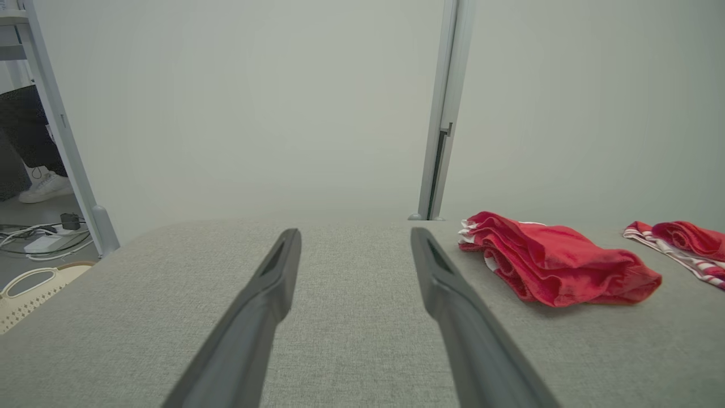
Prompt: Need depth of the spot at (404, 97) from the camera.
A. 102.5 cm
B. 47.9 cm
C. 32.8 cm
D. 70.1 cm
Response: D

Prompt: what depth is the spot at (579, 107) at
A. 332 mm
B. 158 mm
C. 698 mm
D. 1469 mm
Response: C

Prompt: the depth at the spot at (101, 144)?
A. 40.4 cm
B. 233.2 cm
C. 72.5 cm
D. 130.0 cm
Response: C

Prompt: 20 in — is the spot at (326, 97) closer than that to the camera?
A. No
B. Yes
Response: A

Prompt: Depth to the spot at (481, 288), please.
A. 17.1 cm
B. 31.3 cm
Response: B

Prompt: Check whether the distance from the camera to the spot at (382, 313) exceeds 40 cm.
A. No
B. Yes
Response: A

